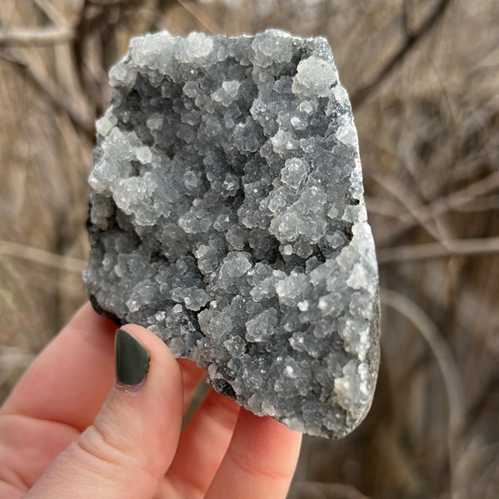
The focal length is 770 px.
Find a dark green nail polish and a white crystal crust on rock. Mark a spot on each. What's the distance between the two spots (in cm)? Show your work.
Dark green nail polish: at (130, 359), depth ≈ 16.2 cm
White crystal crust on rock: at (241, 223), depth ≈ 17.0 cm
Difference in the image plane ≈ 3.7 cm
Depth difference = 17.0 - 16.2 = 0.8 cm
Total distance = √(difference in the image plane² + depth difference²) = √(3.7² + 0.8²) = 3.8 cm
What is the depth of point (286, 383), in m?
0.159
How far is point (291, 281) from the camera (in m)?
0.161
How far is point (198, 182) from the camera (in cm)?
17.7
